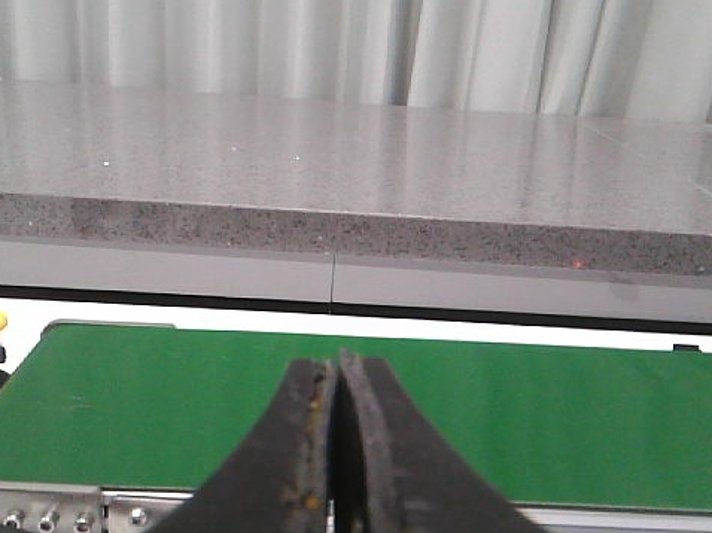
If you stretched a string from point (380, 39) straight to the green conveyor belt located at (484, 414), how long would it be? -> Approx. 87cm.
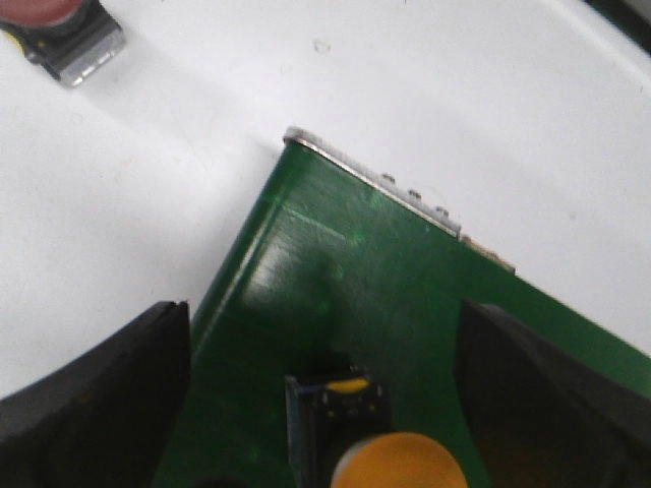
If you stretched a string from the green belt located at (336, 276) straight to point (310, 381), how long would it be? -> Approx. 4cm.
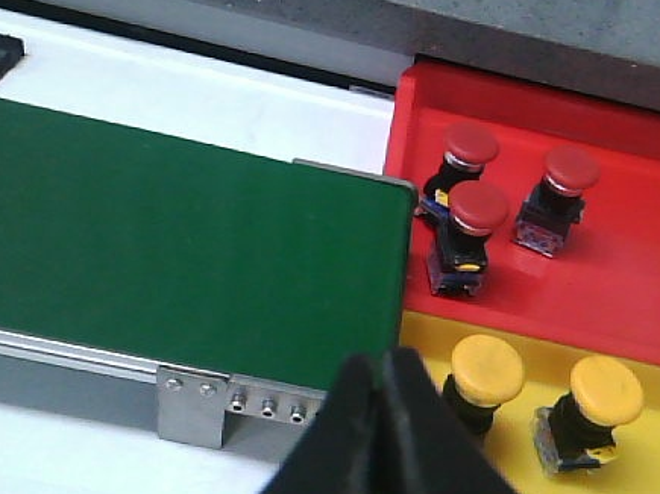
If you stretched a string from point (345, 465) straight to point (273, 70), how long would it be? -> Approx. 57cm.
